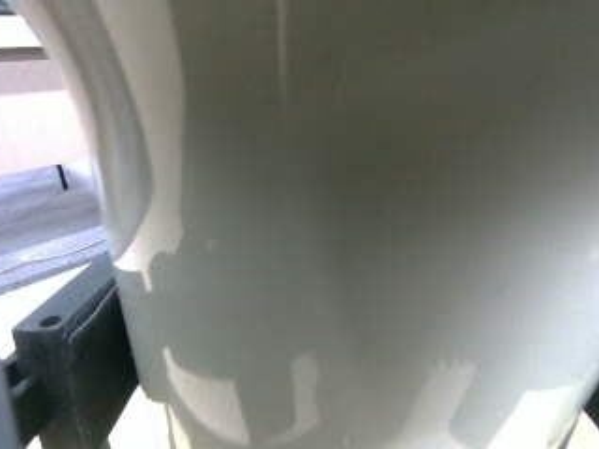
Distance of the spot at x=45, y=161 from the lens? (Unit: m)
1.36
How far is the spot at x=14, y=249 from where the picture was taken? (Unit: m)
1.50
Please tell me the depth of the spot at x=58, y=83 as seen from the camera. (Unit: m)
1.27
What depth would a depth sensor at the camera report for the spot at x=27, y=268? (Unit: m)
1.41
